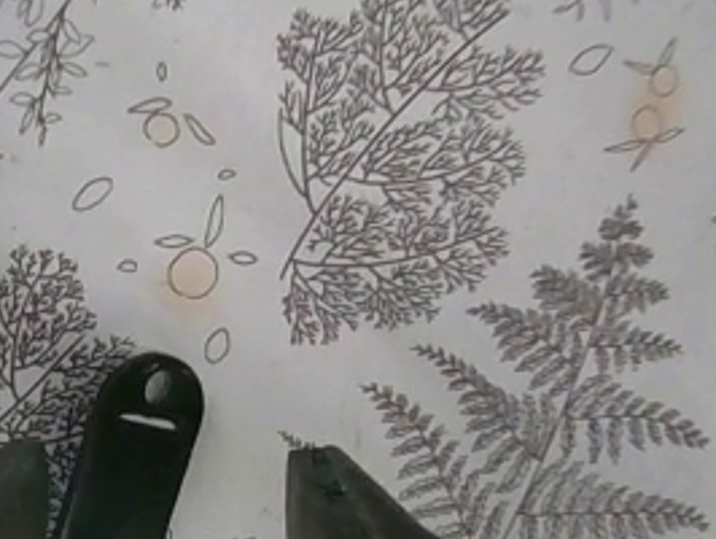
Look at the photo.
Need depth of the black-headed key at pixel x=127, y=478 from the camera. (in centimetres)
Approx. 17.2 cm
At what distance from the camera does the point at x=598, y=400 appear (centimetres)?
Approx. 21.7 cm
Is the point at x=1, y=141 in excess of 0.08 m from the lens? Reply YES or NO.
YES
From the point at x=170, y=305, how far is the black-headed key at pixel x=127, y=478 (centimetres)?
Approx. 3.1 cm
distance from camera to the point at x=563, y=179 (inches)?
Approx. 8.3 in
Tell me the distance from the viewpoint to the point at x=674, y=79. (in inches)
Approx. 8.6 in
